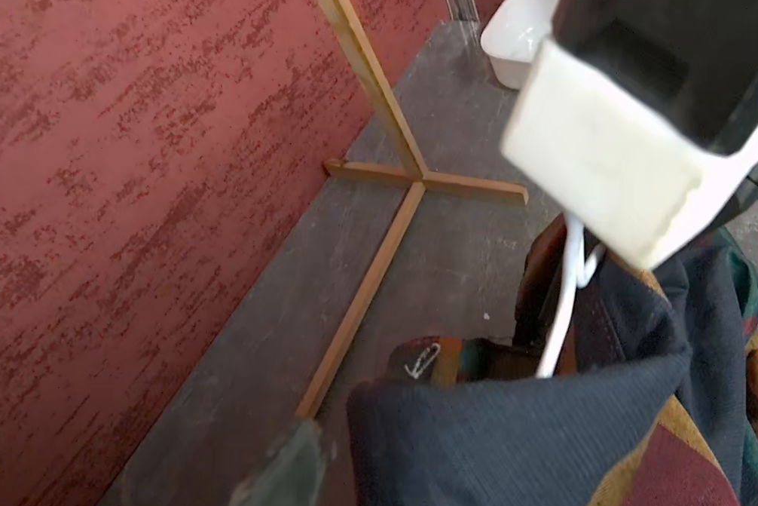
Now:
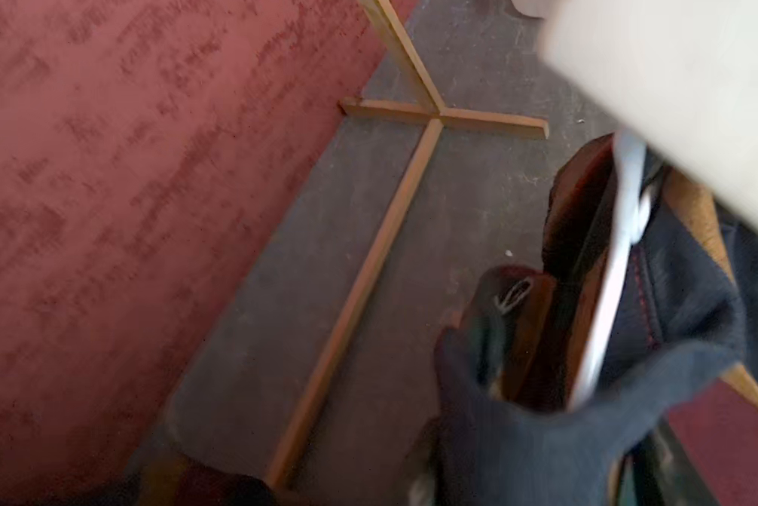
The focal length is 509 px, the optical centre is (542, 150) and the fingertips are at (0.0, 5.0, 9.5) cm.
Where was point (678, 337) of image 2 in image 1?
[630, 360]
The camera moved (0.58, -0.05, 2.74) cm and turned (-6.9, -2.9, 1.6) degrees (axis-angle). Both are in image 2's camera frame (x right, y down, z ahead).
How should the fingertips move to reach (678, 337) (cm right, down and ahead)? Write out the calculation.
Match in image 1: (630, 360)
Lens distortion: small, but non-square pixels can throw off triangulation
Depth by eye: about 9.8 cm
Right of the camera: about 2.6 cm
Down from the camera: about 3.4 cm
From the fingertips = (right, down, depth) - fingertips = (2.6, 3.4, 9.8) - (0.0, 5.0, 9.5) = (2.6, -1.6, 0.3) cm
Is that point where the fingertips would close? maybe
